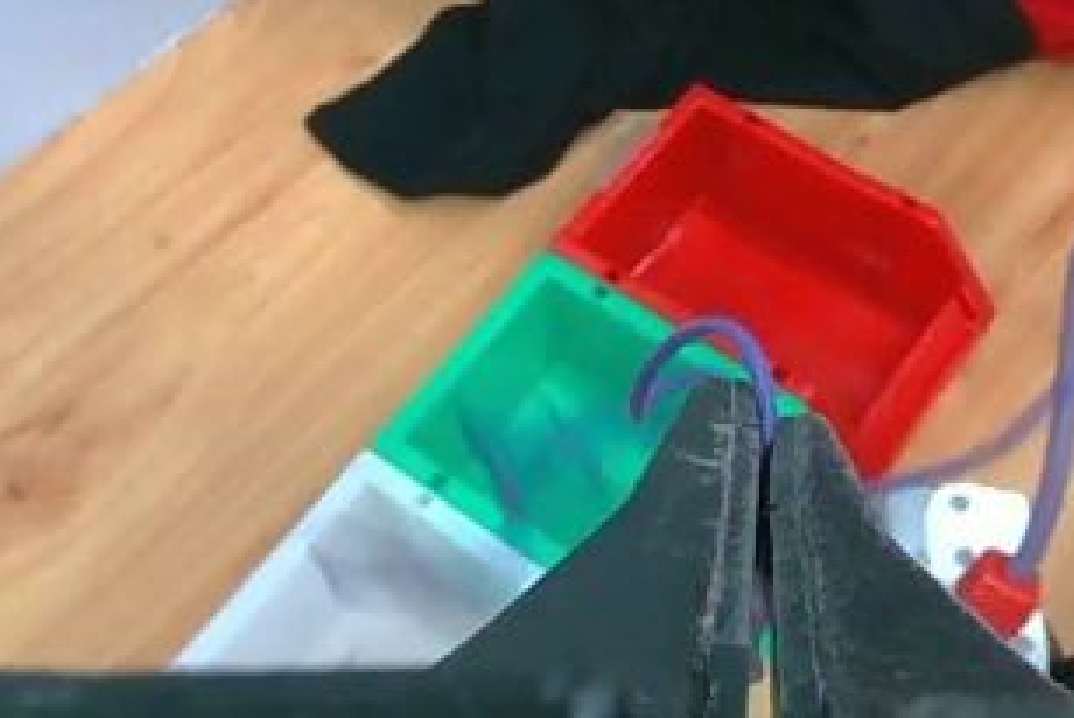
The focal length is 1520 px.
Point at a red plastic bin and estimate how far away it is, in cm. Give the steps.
Position in the image: (736, 229)
Endpoints: (638, 154), (948, 377)
Size in pixels = √((948 - 638)² + (377 - 154)²) = 382 px
Real size ≈ 18.2 cm
Distance from the camera = focal length × real size / size in pixels = 1520 × 18.2 / 382 = 72.4 cm
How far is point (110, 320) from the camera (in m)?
0.74
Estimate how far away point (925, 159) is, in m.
0.83
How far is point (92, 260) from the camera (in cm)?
76.3
